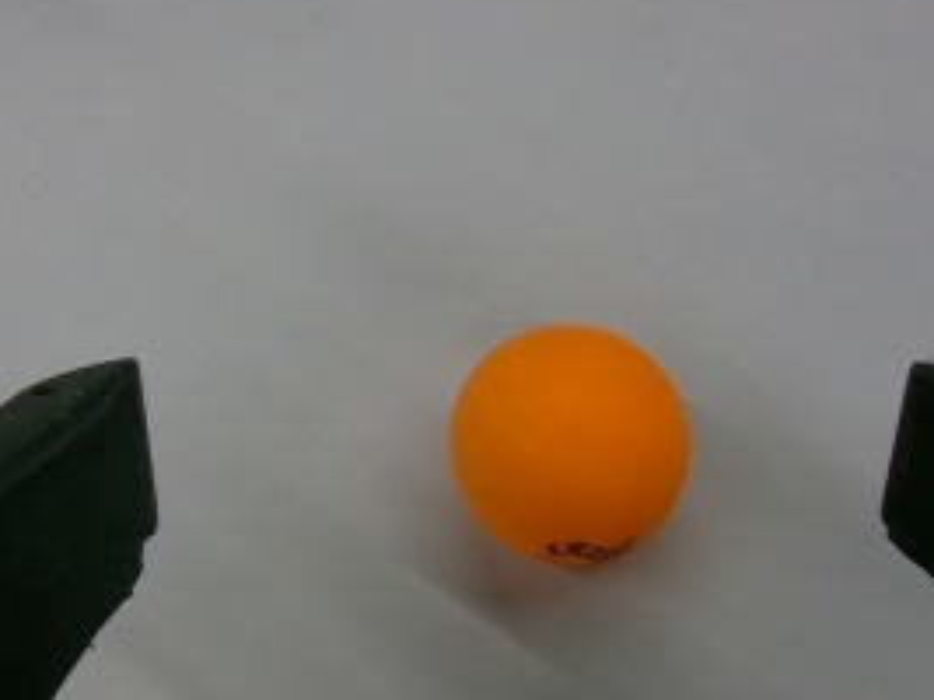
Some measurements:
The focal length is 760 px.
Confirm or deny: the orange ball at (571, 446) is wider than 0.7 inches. yes
